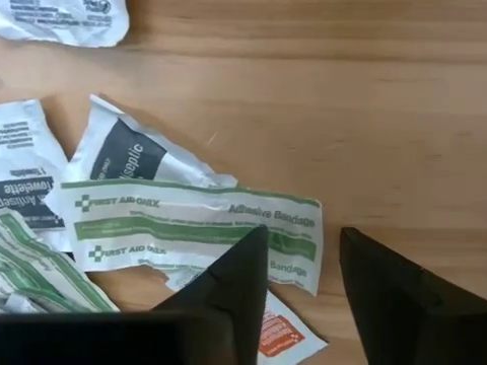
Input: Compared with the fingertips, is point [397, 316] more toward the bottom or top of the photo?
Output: Bottom
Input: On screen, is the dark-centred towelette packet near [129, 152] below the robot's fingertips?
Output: No
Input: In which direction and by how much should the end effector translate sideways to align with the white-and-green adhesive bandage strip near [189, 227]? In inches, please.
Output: Left 1.7 inches
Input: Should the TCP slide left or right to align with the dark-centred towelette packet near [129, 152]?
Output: Left
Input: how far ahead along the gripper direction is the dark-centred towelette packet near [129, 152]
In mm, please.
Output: 9 millimetres
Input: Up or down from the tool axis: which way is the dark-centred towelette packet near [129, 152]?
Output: Up
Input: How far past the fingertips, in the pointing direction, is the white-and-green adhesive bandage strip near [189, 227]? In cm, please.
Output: 0.7 centimetres
